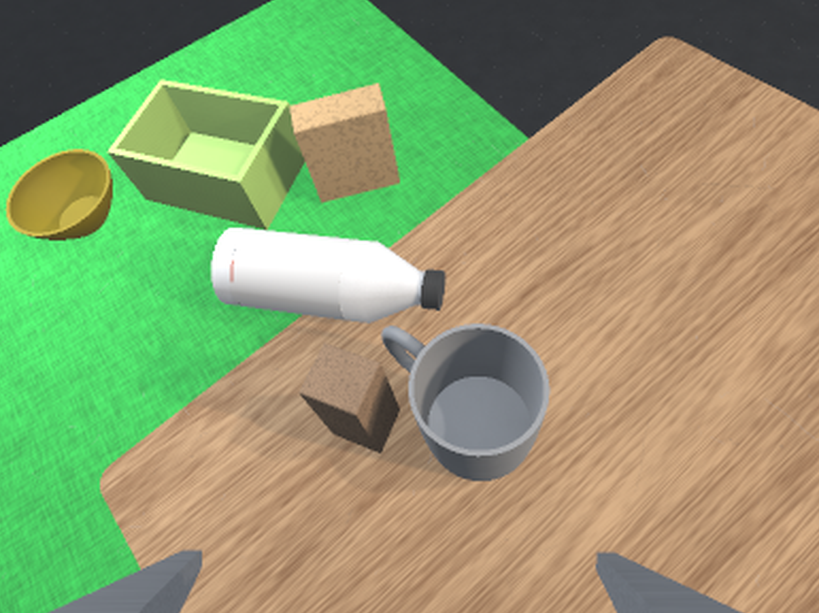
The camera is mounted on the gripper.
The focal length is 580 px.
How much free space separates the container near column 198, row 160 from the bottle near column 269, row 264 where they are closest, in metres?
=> 0.027
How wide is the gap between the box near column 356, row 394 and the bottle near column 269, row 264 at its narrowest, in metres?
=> 0.047
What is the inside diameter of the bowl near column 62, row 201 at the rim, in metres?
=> 0.094
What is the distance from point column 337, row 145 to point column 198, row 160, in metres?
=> 0.176
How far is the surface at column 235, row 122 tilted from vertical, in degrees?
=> 0
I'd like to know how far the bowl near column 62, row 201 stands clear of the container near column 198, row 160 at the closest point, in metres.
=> 0.012
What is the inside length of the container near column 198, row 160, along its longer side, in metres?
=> 0.126
